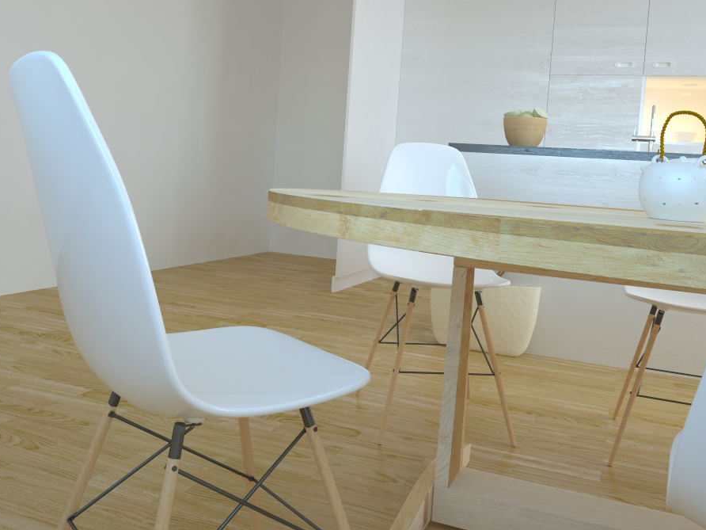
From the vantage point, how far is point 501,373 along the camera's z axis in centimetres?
292

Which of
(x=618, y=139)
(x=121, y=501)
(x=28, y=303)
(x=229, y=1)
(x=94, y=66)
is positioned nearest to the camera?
(x=121, y=501)

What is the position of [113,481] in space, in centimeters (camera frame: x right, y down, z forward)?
(-58, 52, 173)

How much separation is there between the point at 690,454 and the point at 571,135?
4497mm

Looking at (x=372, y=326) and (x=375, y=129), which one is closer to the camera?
(x=372, y=326)

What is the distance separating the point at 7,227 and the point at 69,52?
107 centimetres

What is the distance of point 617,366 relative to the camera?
3149mm

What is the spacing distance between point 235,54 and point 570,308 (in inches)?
141

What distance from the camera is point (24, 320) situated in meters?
3.24

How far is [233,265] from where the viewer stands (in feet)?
17.8

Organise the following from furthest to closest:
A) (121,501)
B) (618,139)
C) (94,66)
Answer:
(618,139) → (94,66) → (121,501)

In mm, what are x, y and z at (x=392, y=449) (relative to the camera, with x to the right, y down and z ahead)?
(111, 522, 2045)

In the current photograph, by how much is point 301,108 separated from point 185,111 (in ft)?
4.72

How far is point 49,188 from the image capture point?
2.88 ft

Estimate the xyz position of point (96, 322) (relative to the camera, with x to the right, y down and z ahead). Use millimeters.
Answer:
(-323, 72, 888)

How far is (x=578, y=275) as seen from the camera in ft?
4.84

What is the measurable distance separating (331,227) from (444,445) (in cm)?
62

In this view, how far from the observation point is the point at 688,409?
262cm

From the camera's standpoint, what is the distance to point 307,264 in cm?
580

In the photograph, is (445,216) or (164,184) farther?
(164,184)

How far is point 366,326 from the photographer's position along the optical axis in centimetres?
363

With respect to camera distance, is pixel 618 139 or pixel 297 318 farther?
pixel 618 139

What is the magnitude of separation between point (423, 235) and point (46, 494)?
3.68 feet
